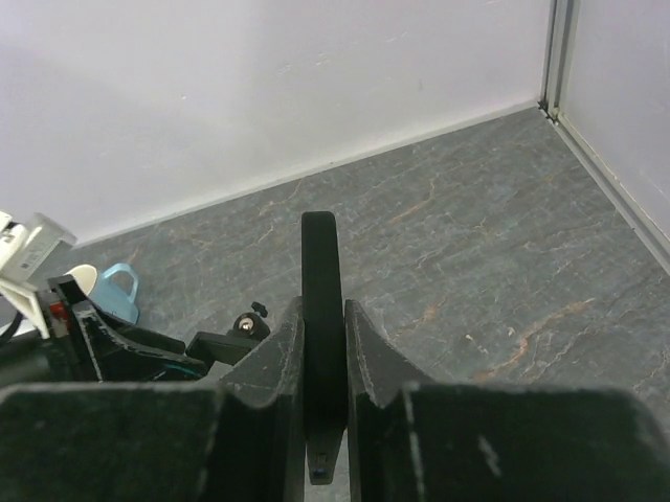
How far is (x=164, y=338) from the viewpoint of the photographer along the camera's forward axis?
37.1 cm

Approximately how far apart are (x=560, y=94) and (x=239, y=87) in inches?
20.93

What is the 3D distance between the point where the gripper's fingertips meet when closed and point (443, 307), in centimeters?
39.7

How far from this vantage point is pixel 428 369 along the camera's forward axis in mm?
476

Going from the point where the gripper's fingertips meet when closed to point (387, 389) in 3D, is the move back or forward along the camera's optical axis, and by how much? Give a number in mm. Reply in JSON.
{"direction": "back", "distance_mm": 76}

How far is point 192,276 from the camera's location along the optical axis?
686 millimetres

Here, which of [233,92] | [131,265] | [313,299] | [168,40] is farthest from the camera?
[131,265]

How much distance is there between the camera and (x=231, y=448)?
0.04 meters

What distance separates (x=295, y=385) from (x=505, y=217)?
55.7 centimetres

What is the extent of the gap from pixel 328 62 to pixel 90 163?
0.46 m

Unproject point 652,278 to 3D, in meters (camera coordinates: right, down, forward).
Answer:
(0.365, 0.031, 0.462)

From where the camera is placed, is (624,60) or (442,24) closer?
(624,60)

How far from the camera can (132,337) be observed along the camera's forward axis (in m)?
0.35

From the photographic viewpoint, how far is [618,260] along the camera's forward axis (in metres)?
0.49

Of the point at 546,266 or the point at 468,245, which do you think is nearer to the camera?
the point at 546,266

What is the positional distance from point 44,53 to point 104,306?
376mm

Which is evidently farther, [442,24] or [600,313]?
[442,24]

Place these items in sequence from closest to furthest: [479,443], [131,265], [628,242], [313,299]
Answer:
[479,443]
[313,299]
[628,242]
[131,265]

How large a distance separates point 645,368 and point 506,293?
154 millimetres

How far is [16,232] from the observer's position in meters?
0.25

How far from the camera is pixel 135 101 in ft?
2.14

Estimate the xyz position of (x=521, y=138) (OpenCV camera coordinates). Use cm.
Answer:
(30.2, -18.2, 65.1)

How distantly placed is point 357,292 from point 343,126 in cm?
32.0

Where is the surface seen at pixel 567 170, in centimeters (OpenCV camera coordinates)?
(34.0, -11.7, 58.7)

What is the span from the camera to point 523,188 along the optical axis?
0.59 meters

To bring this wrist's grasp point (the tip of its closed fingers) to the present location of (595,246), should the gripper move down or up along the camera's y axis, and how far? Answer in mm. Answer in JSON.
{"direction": "up", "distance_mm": 28}

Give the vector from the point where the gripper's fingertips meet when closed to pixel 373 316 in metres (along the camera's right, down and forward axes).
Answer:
(0.055, 0.064, 0.391)
